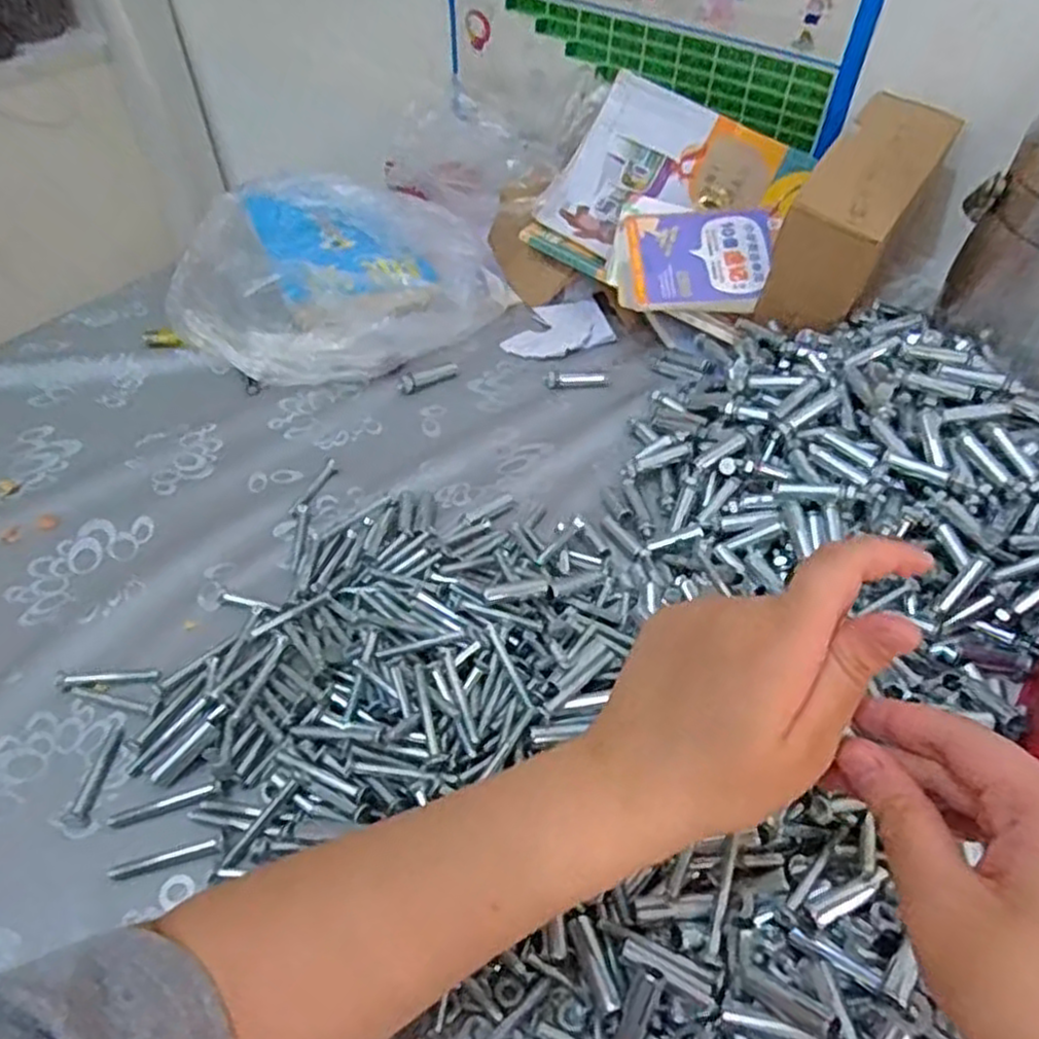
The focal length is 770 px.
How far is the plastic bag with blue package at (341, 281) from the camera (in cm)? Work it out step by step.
Edge pixels: (167, 298), (515, 298)
Actual size ~ 31.9 cm
Size in the image = 515 - 167 = 348 px
Depth = focal length * actual size / size in the image = 770 * 31.9 / 348 = 70.6 cm
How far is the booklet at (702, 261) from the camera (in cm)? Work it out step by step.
Edge pixels: (614, 261), (771, 261)
Actual size ~ 13.5 cm
Size in the image = 771 - 614 = 157 px
Depth = focal length * actual size / size in the image = 770 * 13.5 / 157 = 66.2 cm
